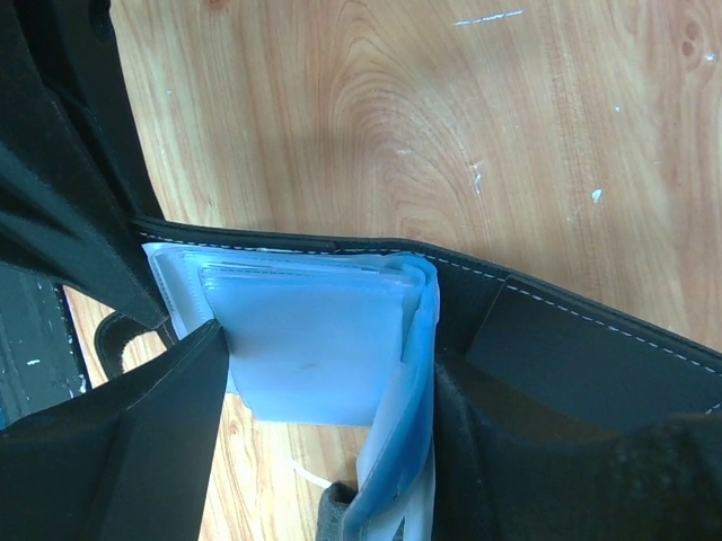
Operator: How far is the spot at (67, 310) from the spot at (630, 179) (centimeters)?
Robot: That's roughly 24.9 cm.
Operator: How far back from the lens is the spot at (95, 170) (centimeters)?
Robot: Depth: 10.6 cm.
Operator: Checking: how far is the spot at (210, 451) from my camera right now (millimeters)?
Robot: It's roughly 122 mm from the lens.
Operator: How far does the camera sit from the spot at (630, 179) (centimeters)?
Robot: Maybe 16.6 cm.
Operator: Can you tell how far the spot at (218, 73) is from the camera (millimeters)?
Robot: Around 192 mm.
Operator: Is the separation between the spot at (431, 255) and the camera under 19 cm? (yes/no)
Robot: Yes
